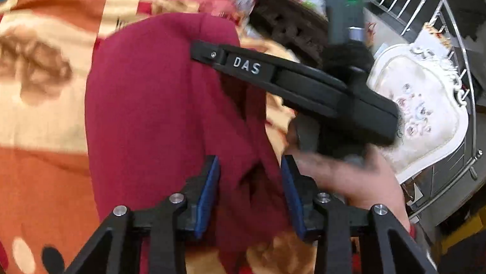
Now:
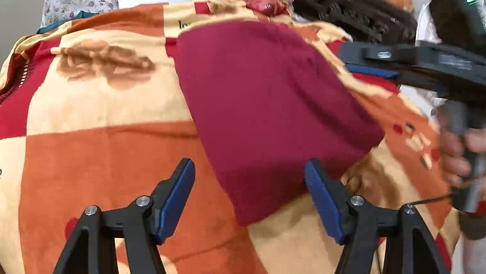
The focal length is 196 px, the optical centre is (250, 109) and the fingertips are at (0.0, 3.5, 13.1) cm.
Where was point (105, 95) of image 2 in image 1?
[14, 109]
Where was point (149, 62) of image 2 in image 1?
[68, 69]
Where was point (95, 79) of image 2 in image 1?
[12, 83]
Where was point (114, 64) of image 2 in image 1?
[35, 66]
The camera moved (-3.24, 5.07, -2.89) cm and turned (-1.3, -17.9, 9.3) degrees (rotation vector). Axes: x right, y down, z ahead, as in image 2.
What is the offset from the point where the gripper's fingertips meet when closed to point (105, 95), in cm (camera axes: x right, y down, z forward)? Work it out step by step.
Match in image 1: (14, 109)
Lens distortion: too large to triangulate
Estimated depth ≈ 18.5 cm
Right of the camera ≈ -17.3 cm
Down from the camera ≈ -1.6 cm
Offset = (right, down, depth) - fingertips = (-17.3, -1.6, 18.5) - (0.0, 3.5, 13.1) = (-17.3, -5.1, 5.4) cm
Would closing now pinch that exact spot? no
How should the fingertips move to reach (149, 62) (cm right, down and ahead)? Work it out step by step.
Match in image 1: (68, 69)
Lens distortion: too large to triangulate
Estimated depth ≈ 27.3 cm
Right of the camera ≈ -16.0 cm
Down from the camera ≈ -7.4 cm
Offset = (right, down, depth) - fingertips = (-16.0, -7.4, 27.3) - (0.0, 3.5, 13.1) = (-16.0, -10.9, 14.2) cm
Would closing now pinch that exact spot? no
